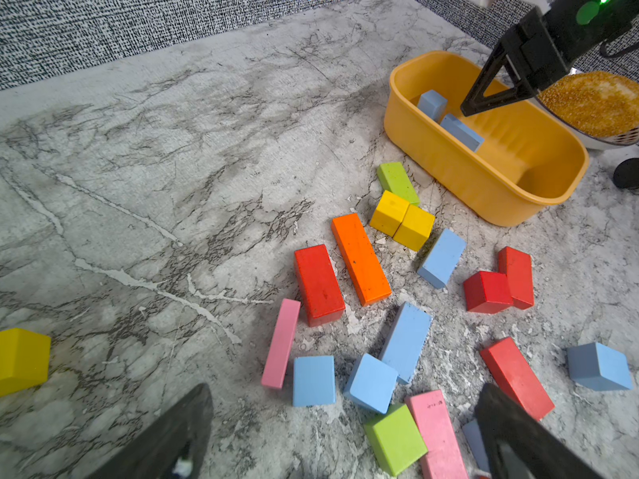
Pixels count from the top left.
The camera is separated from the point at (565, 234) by 0.32 metres.
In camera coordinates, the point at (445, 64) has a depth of 0.37 metres.
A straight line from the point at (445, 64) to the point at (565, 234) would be 0.27 metres long.
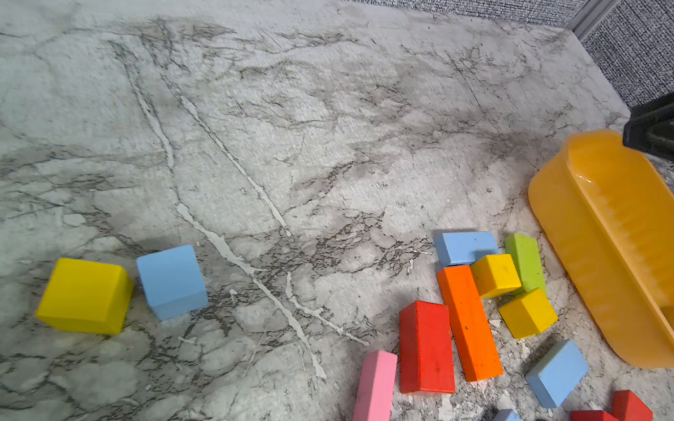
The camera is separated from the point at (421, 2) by 0.51 metres.
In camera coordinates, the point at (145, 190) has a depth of 0.24 metres.
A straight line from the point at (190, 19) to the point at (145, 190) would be 0.17 metres long.
